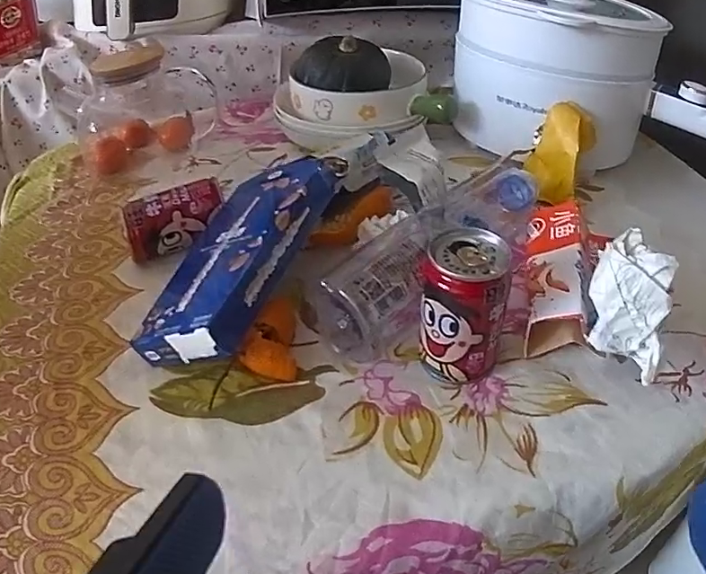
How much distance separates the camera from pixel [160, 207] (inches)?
16.6
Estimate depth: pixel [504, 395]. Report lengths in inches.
12.9
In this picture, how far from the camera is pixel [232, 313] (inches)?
12.4
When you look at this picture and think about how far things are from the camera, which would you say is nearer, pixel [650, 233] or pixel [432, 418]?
pixel [432, 418]
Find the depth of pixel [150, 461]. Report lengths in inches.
11.8
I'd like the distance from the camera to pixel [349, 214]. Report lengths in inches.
17.8
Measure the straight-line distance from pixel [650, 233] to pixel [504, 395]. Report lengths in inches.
10.0
